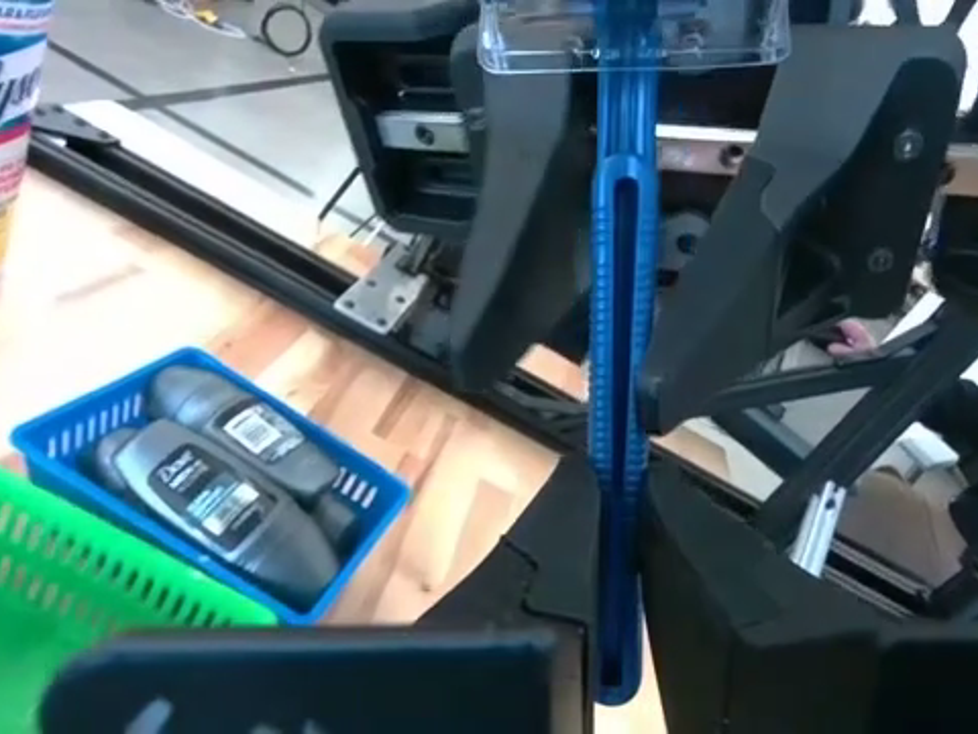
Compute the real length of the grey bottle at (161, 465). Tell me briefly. I'd say 12.3 cm.
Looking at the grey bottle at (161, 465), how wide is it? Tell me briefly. 3.9 cm or so.
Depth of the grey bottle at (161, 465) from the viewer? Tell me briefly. Around 29.6 cm.
